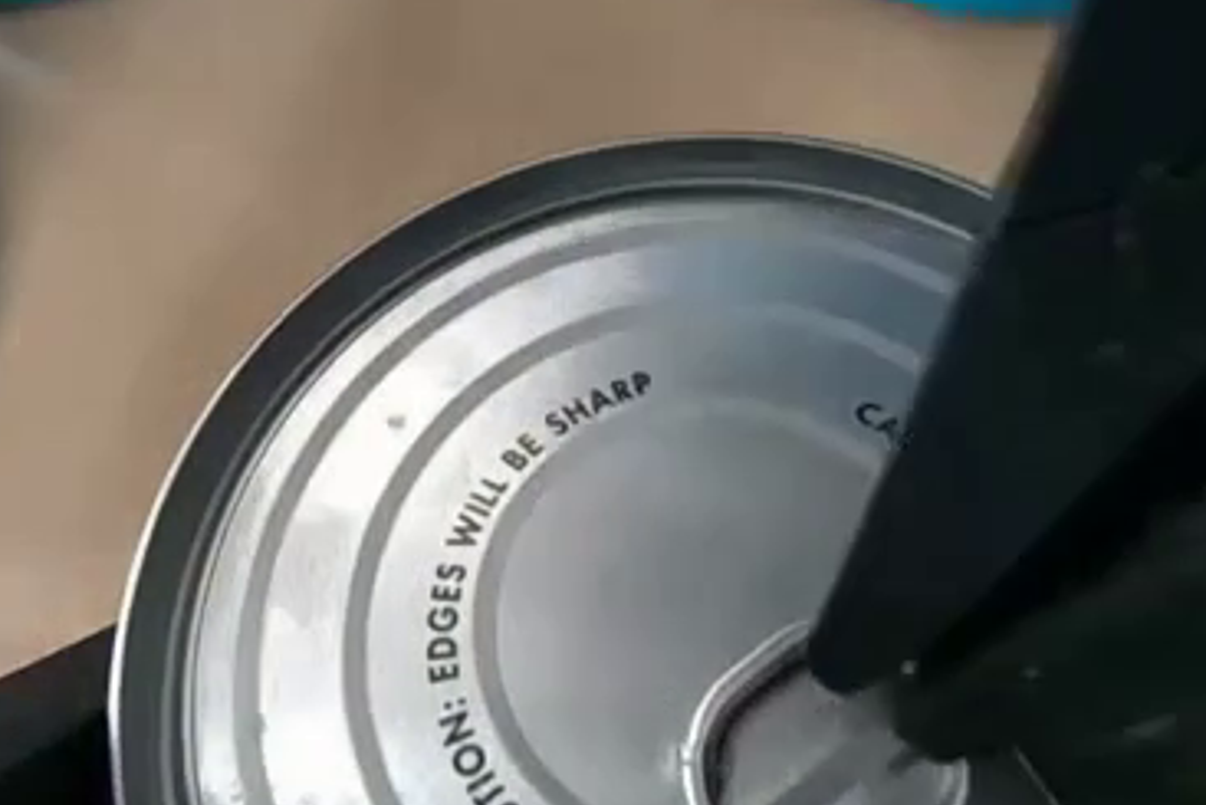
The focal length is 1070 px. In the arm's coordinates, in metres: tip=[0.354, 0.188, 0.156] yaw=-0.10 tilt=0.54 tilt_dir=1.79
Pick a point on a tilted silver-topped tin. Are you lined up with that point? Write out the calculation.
Tilted silver-topped tin: at (632, 609)
Spot straight below the gripper: (705, 607)
Error right in the image ~ -0.002 m
Error up in the image ~ 0.000 m
Image right, in the arm's axes = (cos(yaw), sin(yaw)) = (cos(-0.10), sin(-0.10)) = (0.995, -0.100)
Image up, in the arm's axes = (-sin(yaw), cos(yaw)) = (0.100, 0.995)
Move = error right * image right + error up * image up = -0.002 * (0.995, -0.100) + 0.000 * (0.100, 0.995) = (-0.002, 0.000) m
New position = tip + move = (0.354, 0.188) + (-0.002, 0.000) = (0.352, 0.188) m
Length of the move = sqrt((-0.002)**2 + 0.000**2) = 0.002 m
Lined up (within 0.02 m)? 0.002 < 0.02, so yes
